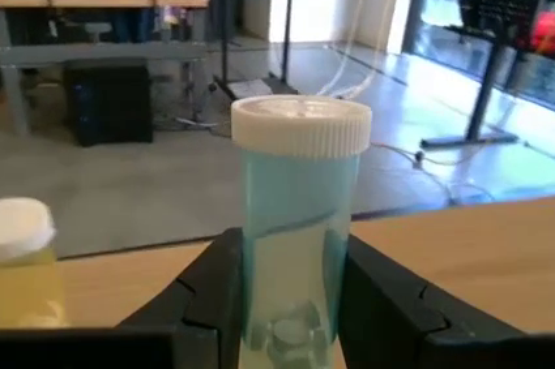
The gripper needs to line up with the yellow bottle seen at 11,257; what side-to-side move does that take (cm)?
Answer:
Something like 8.4 centimetres to the left.
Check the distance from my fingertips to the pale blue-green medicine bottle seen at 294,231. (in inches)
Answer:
About 1.1 inches.
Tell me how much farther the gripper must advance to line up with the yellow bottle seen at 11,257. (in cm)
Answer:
Around 1.8 centimetres to go.
